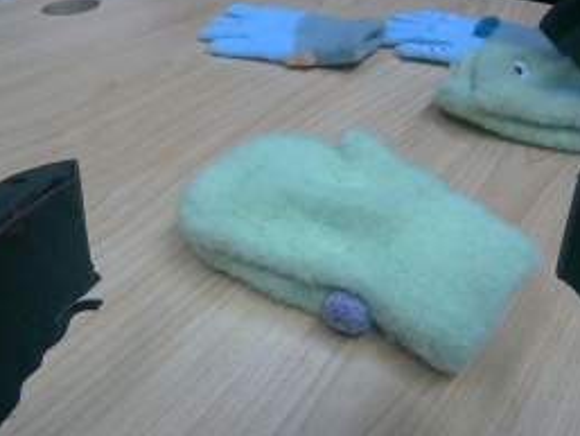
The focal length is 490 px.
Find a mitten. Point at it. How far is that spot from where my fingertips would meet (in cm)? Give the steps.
Where the fingertips would meet: pixel (319, 197), depth ≈ 11.4 cm
Mitten: pixel (319, 218), depth ≈ 16.3 cm
Ahead = object depth - fingertip depth = 16.3 - 11.4 = 4.9 cm
Right of the fingertips ≈ 0.4 cm
Down from the fingertips ≈ 1.0 cm
Distance = √(ahead² + right² + down²) = √(4.9² + 0.4² + 1.0²) = 5.0 cm
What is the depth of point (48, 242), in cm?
7.8
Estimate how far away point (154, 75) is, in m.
0.308
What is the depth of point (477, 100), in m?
0.234
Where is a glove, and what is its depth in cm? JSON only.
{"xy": [296, 37], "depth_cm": 32.5}
